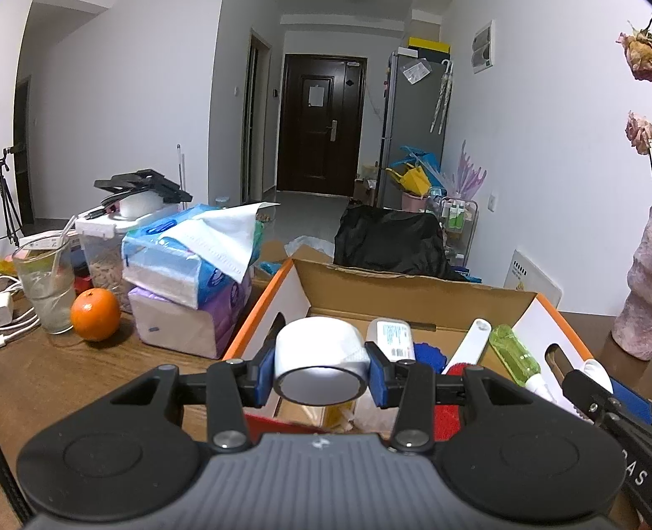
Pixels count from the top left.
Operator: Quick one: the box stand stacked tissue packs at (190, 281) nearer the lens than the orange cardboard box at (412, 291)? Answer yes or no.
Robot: yes
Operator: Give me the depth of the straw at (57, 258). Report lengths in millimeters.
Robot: Maybe 274 mm.
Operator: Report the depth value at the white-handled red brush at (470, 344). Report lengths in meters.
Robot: Approximately 0.321 m.
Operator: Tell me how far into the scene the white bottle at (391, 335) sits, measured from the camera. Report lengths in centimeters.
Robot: That's 25.5 cm.
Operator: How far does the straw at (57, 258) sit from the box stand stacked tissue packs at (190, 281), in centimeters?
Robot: About 20.6 cm.
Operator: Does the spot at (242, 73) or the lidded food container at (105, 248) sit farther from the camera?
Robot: It would be the spot at (242, 73).
